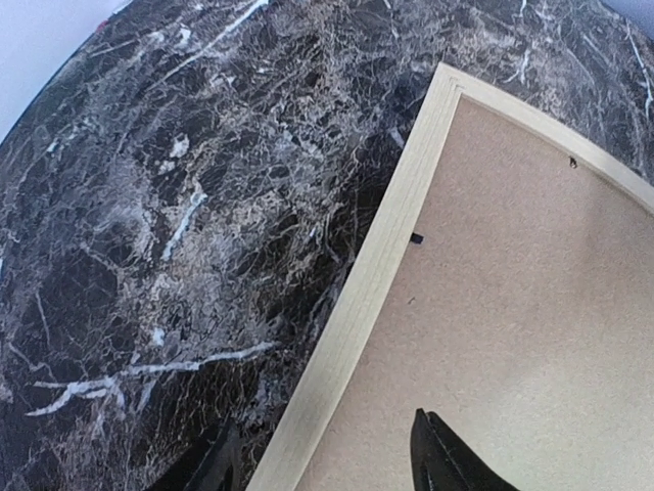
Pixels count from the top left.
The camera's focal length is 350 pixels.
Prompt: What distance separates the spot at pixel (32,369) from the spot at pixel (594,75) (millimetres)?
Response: About 483 mm

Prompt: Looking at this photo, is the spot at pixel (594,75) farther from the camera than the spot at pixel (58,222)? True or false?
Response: True

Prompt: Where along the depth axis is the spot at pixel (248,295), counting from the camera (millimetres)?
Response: About 169 mm

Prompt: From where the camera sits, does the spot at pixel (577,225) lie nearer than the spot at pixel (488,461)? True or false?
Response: False

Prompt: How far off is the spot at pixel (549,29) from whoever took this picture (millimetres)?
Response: About 233 mm

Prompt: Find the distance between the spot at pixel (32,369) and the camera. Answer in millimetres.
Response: About 154 mm

